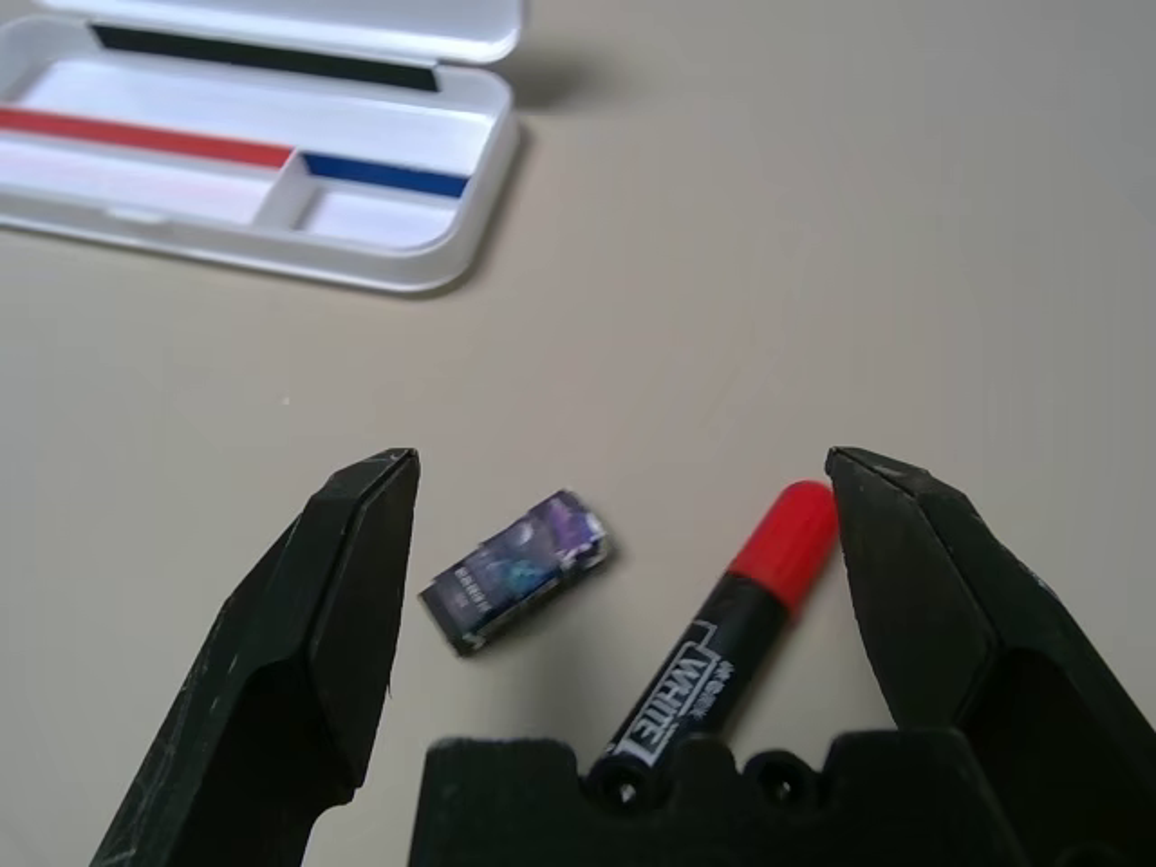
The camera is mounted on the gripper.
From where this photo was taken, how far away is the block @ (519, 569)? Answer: I'd estimate 16 centimetres.
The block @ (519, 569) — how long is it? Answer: I'd say 4 centimetres.
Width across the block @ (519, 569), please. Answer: About 2 centimetres across.
